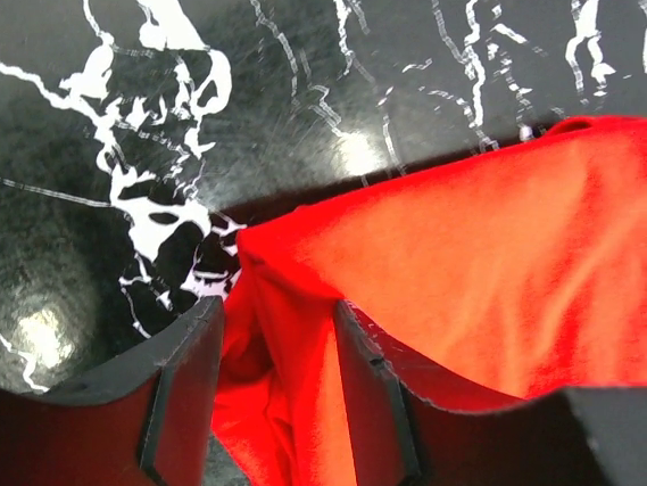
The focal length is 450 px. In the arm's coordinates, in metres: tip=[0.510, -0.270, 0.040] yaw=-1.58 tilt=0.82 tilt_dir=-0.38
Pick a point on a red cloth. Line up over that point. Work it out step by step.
Red cloth: at (499, 262)
Going straight down, the gripper lands at: (275, 310)
Offset right in the picture ~ 0.095 m
Offset up in the picture ~ 0.015 m
Picture right, in the arm's axes = (cos(yaw), sin(yaw)) = (cos(-1.58), sin(-1.58)) = (-0.009, -1.000)
Picture up, in the arm's axes = (-sin(yaw), cos(yaw)) = (1.000, -0.009)
Move = offset right * picture right + offset up * picture up = 0.095 * (-0.009, -1.000) + 0.015 * (1.000, -0.009) = (0.014, -0.095) m
New position = tip + move = (0.510, -0.270) + (0.014, -0.095) = (0.524, -0.365) m
Length of the move = sqrt(0.014**2 + (-0.095)**2) = 0.096 m
Lined up before the move (within 0.02 m)? 0.096 >= 0.02, so no
